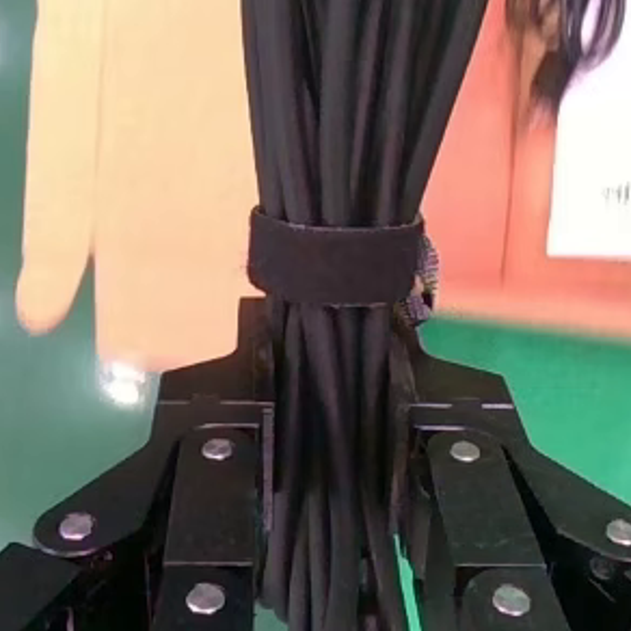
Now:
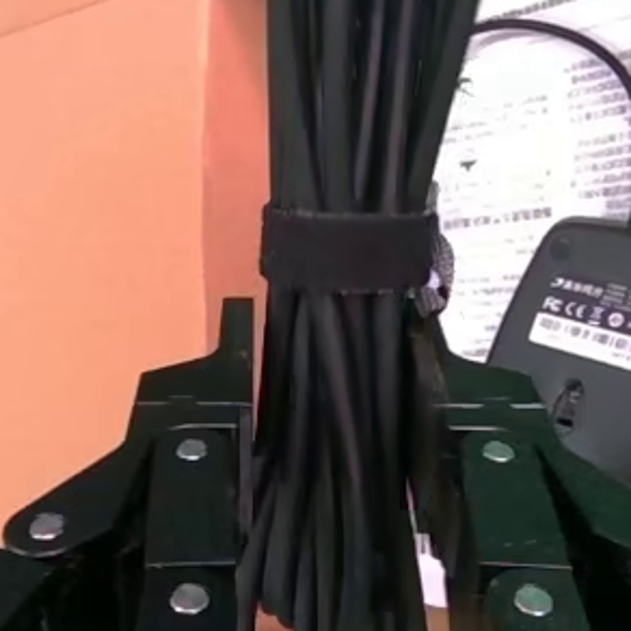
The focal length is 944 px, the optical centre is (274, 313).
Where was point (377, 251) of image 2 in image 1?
moved
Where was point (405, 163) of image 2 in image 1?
on the gripper
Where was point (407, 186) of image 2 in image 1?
on the gripper
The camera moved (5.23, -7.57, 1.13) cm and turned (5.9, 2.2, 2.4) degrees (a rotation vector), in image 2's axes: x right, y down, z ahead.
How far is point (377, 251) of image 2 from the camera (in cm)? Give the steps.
In image 1: it moved, so can't triangulate
Depth by eye: about 13.3 cm
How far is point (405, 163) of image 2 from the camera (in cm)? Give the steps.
In image 1: it moves with the camera, so can't triangulate
Depth by eye: about 13.4 cm
